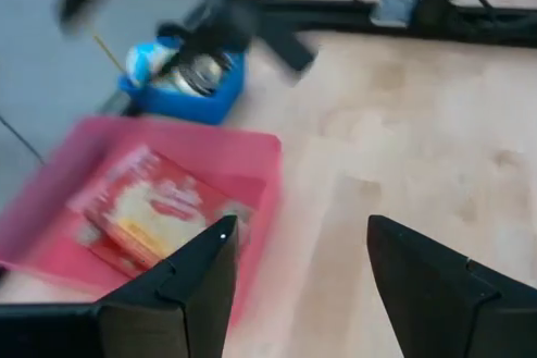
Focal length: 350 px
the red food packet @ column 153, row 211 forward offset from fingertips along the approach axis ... 21.3cm
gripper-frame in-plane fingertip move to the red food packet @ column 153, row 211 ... left: 12.4cm, then down: 10.4cm
